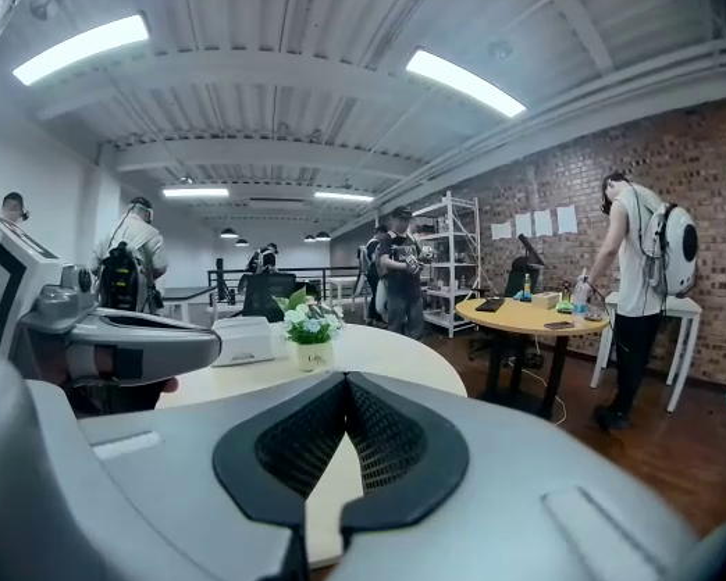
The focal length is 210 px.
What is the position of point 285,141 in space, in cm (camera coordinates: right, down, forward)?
(-112.3, -218.7, 251.2)

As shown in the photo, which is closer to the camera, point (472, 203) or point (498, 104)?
point (498, 104)

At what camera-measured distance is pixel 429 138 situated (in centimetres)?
258.1

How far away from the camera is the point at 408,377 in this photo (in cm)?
53.9

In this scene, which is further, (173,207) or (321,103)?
(173,207)

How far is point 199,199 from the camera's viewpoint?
3674 mm

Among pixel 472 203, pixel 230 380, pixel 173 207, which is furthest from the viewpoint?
pixel 173 207

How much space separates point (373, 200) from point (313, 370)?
172.58 inches

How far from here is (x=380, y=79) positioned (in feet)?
4.789

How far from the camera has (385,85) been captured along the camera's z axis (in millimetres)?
1508

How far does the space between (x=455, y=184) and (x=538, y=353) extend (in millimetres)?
2688

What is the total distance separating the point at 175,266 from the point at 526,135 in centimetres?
627.2

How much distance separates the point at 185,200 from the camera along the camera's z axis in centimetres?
348.3

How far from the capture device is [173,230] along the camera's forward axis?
3362mm

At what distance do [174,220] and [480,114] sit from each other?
5.791m

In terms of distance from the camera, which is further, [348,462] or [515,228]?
[515,228]

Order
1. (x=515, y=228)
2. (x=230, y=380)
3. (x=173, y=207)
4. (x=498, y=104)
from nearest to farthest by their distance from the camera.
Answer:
(x=230, y=380) → (x=498, y=104) → (x=515, y=228) → (x=173, y=207)

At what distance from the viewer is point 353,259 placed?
5324 millimetres

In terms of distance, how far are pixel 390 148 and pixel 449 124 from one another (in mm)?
1173

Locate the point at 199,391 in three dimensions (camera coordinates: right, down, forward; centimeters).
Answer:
(-38.5, 25.3, 40.3)

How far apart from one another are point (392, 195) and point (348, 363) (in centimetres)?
427.5

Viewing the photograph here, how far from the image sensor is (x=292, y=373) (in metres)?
0.547

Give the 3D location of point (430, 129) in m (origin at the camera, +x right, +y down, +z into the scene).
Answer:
(0.968, -2.184, 2.358)
